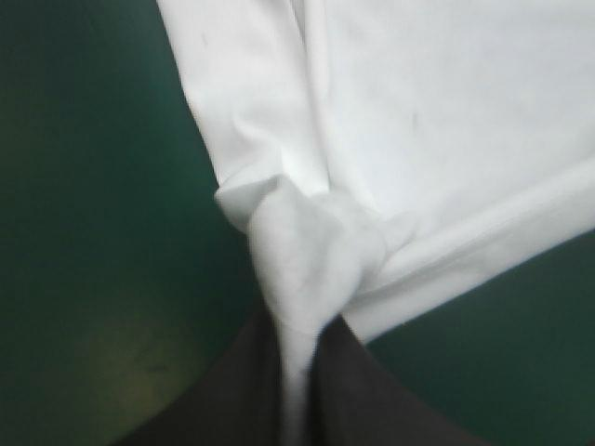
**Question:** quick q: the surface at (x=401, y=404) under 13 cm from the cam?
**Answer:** Yes.

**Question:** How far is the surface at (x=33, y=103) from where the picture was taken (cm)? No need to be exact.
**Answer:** 22 cm.

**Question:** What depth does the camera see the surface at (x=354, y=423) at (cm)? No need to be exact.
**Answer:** 6 cm.

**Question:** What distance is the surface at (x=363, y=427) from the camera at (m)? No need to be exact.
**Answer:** 0.06 m.

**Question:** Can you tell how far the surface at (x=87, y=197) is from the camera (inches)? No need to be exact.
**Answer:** 8 in.

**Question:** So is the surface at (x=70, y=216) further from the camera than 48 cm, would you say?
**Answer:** No.

